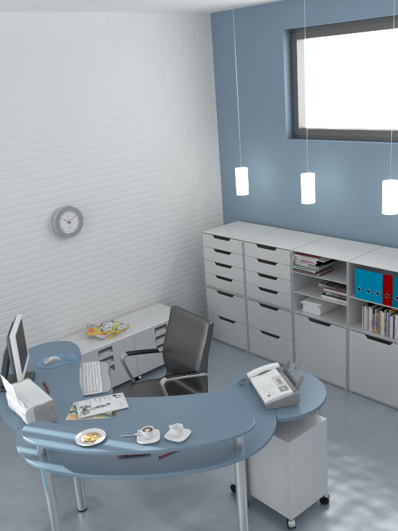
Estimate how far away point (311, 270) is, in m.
5.274
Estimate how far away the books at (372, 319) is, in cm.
491.8
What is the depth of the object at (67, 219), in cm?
532.2
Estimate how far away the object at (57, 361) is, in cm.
440.3
